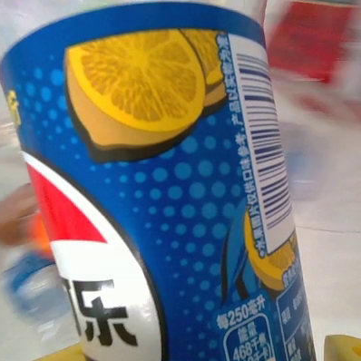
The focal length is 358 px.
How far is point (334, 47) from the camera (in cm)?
16.2
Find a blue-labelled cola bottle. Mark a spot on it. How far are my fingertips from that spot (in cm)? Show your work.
Where the fingertips would meet: pixel (232, 351), depth ~ 9.3 cm
Blue-labelled cola bottle: pixel (158, 206), depth ~ 5.2 cm
Forward = object depth - fingertip depth = 5.2 - 9.3 = -4.1 cm
Right of the fingertips ~ -1.1 cm
Down from the fingertips ~ -3.6 cm
Straight-line distance = sqrt(forward**2 + right**2 + down**2) = sqrt((-4.1)**2 + (-1.1)**2 + (-3.6)**2) = 5.6 cm
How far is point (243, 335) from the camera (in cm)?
5.7
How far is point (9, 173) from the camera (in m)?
0.536
